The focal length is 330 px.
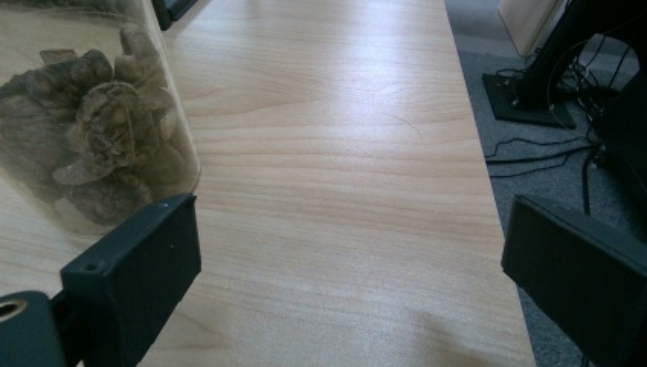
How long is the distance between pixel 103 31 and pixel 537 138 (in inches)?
55.02

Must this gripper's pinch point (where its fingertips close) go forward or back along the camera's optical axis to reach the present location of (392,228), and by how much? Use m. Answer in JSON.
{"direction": "forward", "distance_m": 0.026}

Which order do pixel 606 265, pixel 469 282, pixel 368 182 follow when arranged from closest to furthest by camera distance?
pixel 606 265 → pixel 469 282 → pixel 368 182

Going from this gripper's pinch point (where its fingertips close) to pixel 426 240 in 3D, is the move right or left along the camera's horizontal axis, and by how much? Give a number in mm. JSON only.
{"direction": "right", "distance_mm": 34}

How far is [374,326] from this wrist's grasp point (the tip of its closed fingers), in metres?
0.043

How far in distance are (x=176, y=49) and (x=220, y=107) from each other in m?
0.072

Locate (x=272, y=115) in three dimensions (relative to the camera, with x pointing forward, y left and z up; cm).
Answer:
(18.1, 2.7, 3.7)

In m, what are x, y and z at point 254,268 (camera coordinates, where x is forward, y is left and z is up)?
(0.124, 0.026, -0.032)

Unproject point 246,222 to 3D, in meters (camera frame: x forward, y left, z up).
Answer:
(0.137, 0.031, -0.016)

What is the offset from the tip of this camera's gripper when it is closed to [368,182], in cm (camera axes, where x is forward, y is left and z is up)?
(4.1, -1.2, 0.7)

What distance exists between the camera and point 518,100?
1.282 m

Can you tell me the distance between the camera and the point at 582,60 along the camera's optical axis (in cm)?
146.1

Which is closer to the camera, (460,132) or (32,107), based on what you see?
(32,107)

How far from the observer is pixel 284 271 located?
0.407ft

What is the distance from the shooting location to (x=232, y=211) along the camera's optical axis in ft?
0.458

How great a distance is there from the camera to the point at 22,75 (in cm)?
8.7

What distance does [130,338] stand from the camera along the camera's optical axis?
6.1cm

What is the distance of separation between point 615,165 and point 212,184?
4.568 ft

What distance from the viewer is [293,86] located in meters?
0.199

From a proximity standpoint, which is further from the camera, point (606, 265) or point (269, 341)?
point (269, 341)

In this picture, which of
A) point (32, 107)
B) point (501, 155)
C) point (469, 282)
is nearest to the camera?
point (32, 107)

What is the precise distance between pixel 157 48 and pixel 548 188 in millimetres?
1214

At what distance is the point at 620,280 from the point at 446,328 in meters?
0.062

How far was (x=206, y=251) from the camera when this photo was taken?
0.127m

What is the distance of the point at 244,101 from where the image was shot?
188mm

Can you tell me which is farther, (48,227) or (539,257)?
(48,227)

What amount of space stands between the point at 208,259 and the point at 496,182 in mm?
1108
